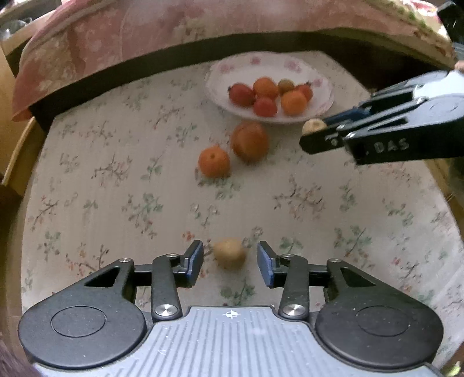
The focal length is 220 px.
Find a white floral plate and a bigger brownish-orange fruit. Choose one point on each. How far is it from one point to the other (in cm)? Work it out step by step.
White floral plate: pixel (319, 87), depth ≈ 27.7 cm
Bigger brownish-orange fruit: pixel (250, 141), depth ≈ 21.3 cm
Offset in the image plane ≈ 15.6 cm
Depth offset = 27.7 - 21.3 = 6.4 cm
Total distance = √(offset in the image plane² + depth offset²) = √(15.6² + 6.4²) = 16.9 cm
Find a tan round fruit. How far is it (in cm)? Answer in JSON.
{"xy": [314, 125], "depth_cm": 17.6}
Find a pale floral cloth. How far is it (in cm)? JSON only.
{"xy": [116, 174], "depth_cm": 23.5}
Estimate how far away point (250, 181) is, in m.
0.228
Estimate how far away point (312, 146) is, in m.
0.171
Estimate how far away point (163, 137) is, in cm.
26.2
